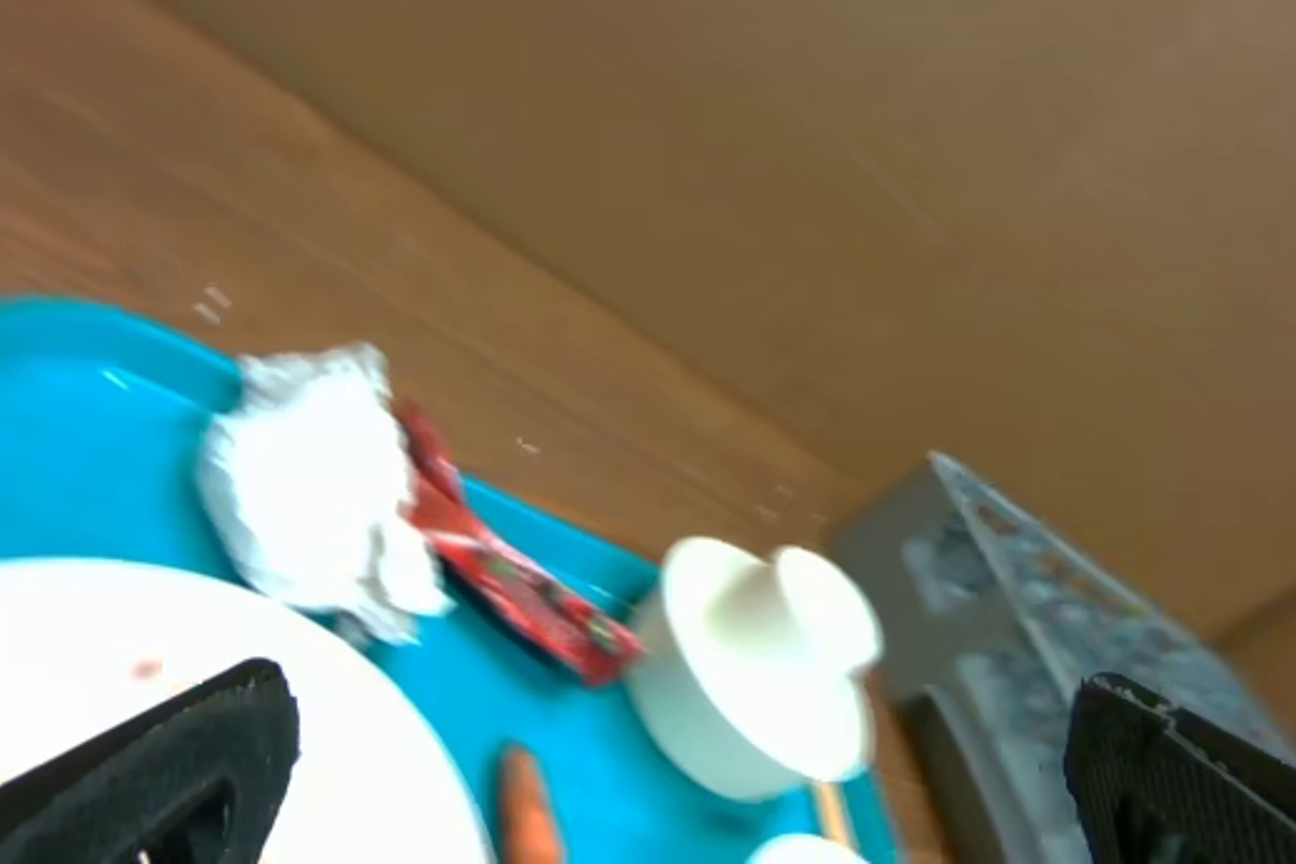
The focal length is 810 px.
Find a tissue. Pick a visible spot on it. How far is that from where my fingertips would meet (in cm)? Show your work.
Where the fingertips would meet: at (676, 703), depth ≈ 9.5 cm
Tissue: at (313, 475), depth ≈ 26.9 cm
Ahead = object depth - fingertip depth = 26.9 - 9.5 = 17.4 cm
Right of the fingertips ≈ -12.2 cm
Down from the fingertips ≈ -1.4 cm
Total distance = sqrt(ahead^2 + right^2 + down^2) = sqrt(17.4^2 + (-12.2)^2 + (-1.4)^2) = 21.3 cm
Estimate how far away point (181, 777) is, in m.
0.075
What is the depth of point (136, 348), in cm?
28.4
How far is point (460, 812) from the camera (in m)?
0.244
